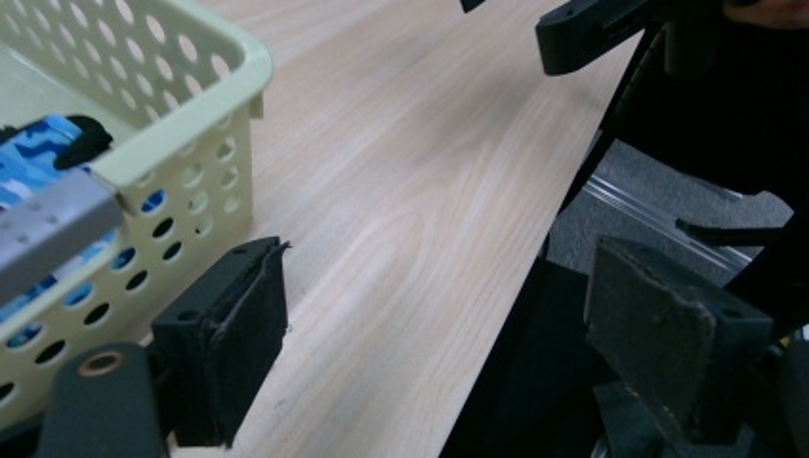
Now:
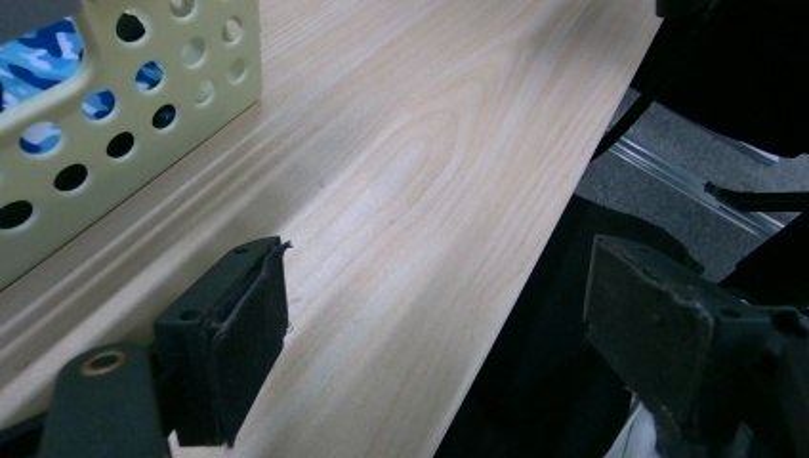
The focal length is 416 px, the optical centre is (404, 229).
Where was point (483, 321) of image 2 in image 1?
[442, 412]
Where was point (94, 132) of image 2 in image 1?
[118, 278]
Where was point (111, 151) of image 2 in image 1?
[129, 286]
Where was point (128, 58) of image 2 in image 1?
[149, 222]
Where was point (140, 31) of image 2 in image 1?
[159, 200]
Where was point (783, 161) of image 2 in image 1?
[746, 197]
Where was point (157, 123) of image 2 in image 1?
[166, 257]
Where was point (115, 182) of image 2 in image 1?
[130, 306]
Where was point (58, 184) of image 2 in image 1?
[87, 321]
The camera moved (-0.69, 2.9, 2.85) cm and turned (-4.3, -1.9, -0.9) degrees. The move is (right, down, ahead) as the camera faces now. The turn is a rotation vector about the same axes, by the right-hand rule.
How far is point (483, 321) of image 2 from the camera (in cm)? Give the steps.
Match in image 1: (442, 412)
Lens distortion: small
Without the rotation = (442, 412) rotated by (4.3, 1.9, 0.9) degrees = (452, 377)
Shift in y = 377 - 321 = 56 px
Pixels from centre = 377 - 229 = 148 px
Depth = (focal length × move down - pixels from centre × move ahead) / shift = (416 × 2.9 - 148 × 2.85) / 56 = (1206.4 - 421.8) / 56 = 784.6 / 56 = 14.0 cm
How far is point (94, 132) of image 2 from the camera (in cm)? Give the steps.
Match in image 1: (118, 278)
Lens distortion: small
Without the rotation = (118, 278) rotated by (4.3, 1.9, 0.9) degrees = (139, 242)
Shift in y = 242 - 132 = 110 px
Pixels from centre = 242 - 229 = 13 px
Depth = (focal length × move down - pixels from centre × move ahead) / shift = (416 × 2.9 - 13 × 2.85) / 110 = (1206.4 - 37.05) / 110 = 1169.35 / 110 = 10.6 cm
